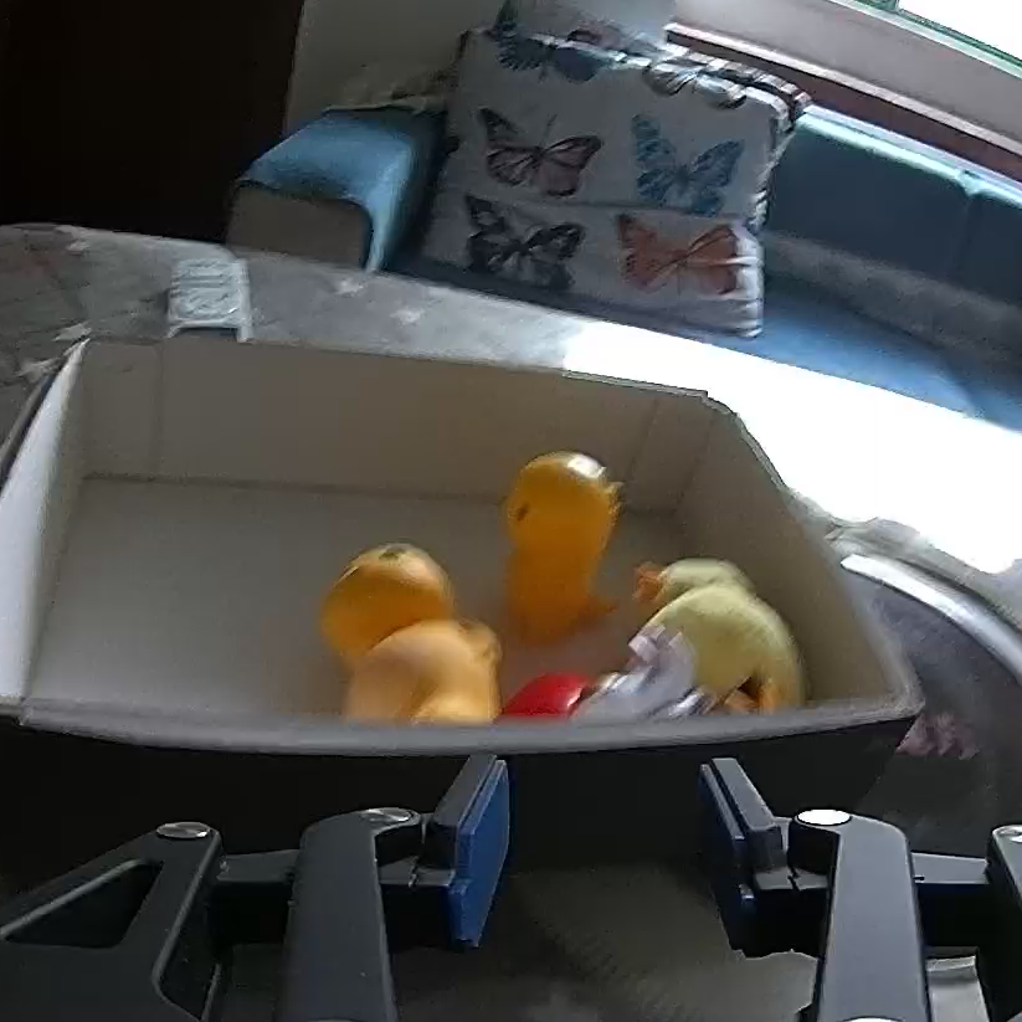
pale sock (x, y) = Not in view.
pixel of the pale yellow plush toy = (728,632)
